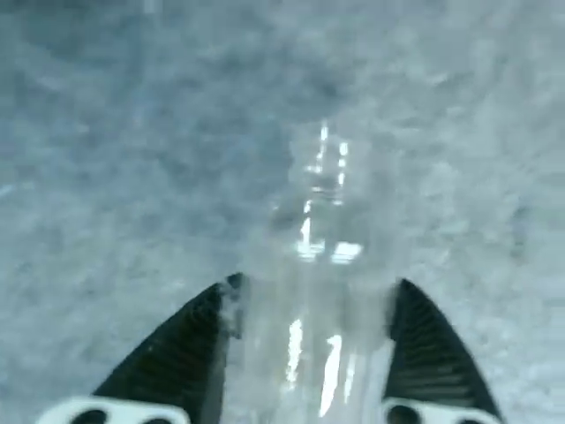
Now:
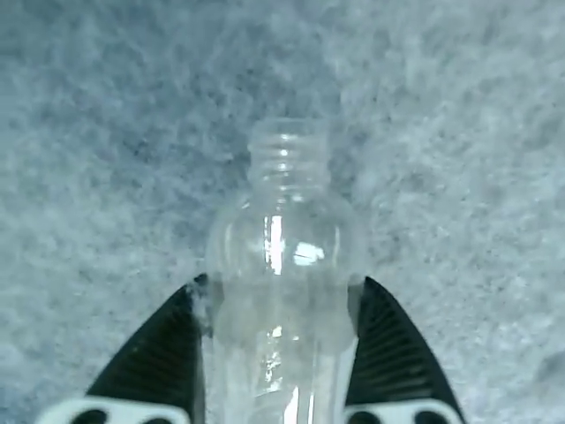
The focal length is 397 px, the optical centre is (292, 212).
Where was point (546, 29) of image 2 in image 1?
out of view
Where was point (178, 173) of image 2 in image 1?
[374, 110]
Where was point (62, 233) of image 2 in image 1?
[234, 206]
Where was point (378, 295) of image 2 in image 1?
on the gripper
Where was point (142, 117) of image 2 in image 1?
[337, 46]
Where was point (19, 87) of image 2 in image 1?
[195, 36]
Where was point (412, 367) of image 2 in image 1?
on the gripper
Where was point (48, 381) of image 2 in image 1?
hidden
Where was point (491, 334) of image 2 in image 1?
out of view
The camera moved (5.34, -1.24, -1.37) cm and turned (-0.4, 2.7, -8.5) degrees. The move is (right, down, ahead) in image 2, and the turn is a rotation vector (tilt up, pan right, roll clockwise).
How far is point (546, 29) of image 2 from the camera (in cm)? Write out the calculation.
Match in image 1: out of view, so can't triangulate
Depth by eye ≈ 9.2 cm
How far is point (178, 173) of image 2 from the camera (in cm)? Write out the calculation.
Match in image 1: (374, 110)
Lens distortion: small
With the camera's turn undone = (374, 110) rotated by (0.4, -2.7, 8.5) degrees = (369, 120)
Shift in x = 369 − 178 = 191 px
Pixels from centre = 369 − 292 = 77 px
Depth = (focal length × move right − pixels from centre × move ahead) ÷ shift = (397 × 5.34 − 77 × (-1.37)) ÷ 191 = (2119.98 − (-105.49)) ÷ 191 = 2225.47 ÷ 191 = 11.7 cm
